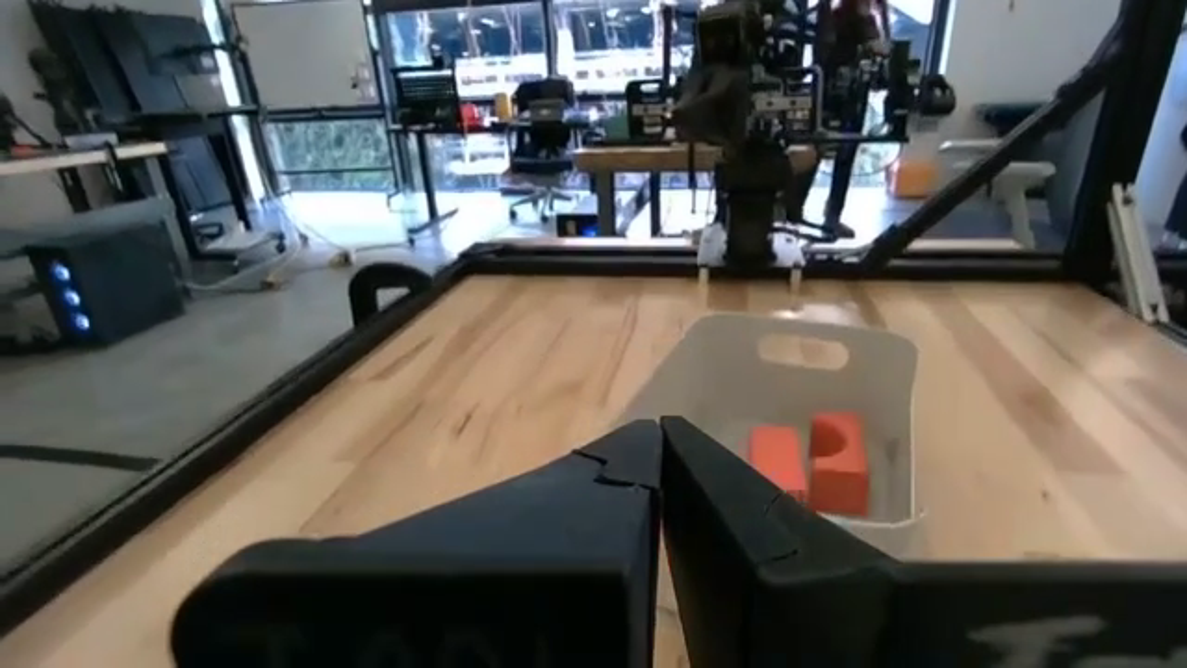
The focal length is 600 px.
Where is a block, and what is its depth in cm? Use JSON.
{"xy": [839, 464], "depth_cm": 33.3}
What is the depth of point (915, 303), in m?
0.63
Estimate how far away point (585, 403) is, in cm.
47.5
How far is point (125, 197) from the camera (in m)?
3.37
